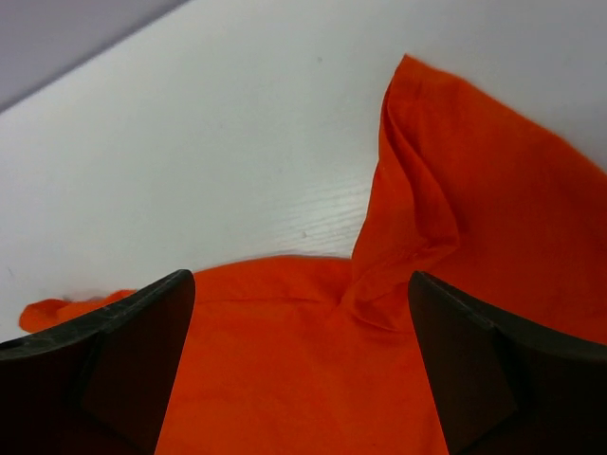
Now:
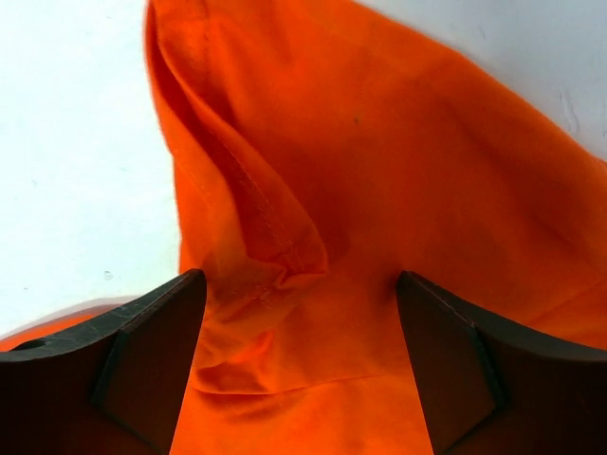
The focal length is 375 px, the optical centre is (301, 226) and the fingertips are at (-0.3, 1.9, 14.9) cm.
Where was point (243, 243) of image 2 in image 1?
[414, 223]
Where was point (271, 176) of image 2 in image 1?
[437, 189]
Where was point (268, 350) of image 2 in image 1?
[403, 297]
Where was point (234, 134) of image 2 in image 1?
[421, 162]
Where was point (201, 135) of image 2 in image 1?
[402, 159]
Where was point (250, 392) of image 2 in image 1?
[381, 326]
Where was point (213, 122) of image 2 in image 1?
[411, 153]
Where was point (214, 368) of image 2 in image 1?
[365, 301]
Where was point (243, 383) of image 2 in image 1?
[378, 318]
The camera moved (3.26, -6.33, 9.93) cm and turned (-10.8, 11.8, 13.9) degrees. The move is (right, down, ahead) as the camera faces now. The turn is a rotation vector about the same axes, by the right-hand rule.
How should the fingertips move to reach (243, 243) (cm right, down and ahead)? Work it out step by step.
In image 1: (414, 223)
Lens distortion: small
Without the rotation = (414, 223) rotated by (10.8, -11.8, -13.9) degrees = (323, 136)
Disparity in y = 136 - 243 = -107 px
Pixels from centre = 136 - 226 = -90 px
Depth = (focal length * move down - pixels from centre * move ahead) / disparity = (375 * (-6.33) - (-90) * 9.93) / (-107) = (-2373.75 - (-893.7)) / (-107) = -1480.05 / (-107) = 13.8 cm
Right of the camera = (x - centre x) * depth / focal length = (243 - 301) * 13.8 / 375 = -2.1 cm
Down from the camera = (y - centre y) * depth / focal length = (243 - 226) * 13.8 / 375 = 0.6 cm
Offset = (right, down, depth) - fingertips = (-2.1, 0.6, 13.8) - (-0.3, 1.9, 14.9) = (-1.8, -1.3, -1.1) cm
Would closing now pinch that exact spot? maybe
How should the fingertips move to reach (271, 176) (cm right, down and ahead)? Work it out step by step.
In image 1: (437, 189)
Lens distortion: small
Without the rotation = (437, 189) rotated by (10.8, -11.8, -13.9) degrees = (338, 97)
Disparity in y = 97 - 176 = -79 px
Pixels from centre = 97 - 226 = -129 px
Depth = (focal length * move down - pixels from centre * move ahead) / disparity = (375 * (-6.33) - (-129) * 9.93) / (-79) = (-2373.75 - (-1280.97)) / (-79) = -1092.78 / (-79) = 13.8 cm
Right of the camera = (x - centre x) * depth / focal length = (271 - 301) * 13.8 / 375 = -1.1 cm
Down from the camera = (y - centre y) * depth / focal length = (176 - 226) * 13.8 / 375 = -1.8 cm
Offset = (right, down, depth) - fingertips = (-1.1, -1.8, 13.8) - (-0.3, 1.9, 14.9) = (-0.8, -3.7, -1.1) cm
Would closing now pinch that exact spot? no
